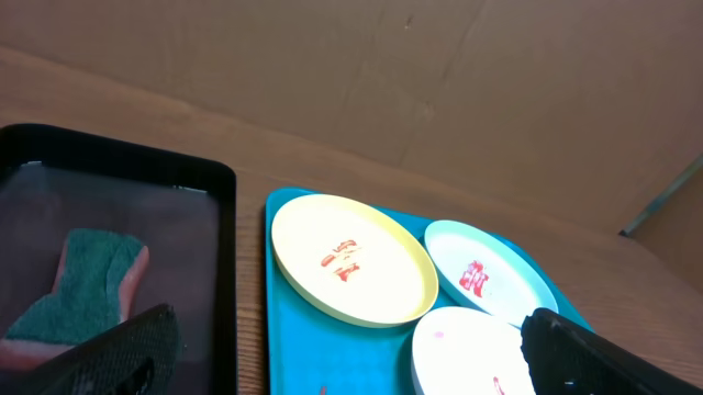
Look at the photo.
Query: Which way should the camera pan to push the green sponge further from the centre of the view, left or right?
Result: right
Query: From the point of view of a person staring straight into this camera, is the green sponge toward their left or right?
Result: right
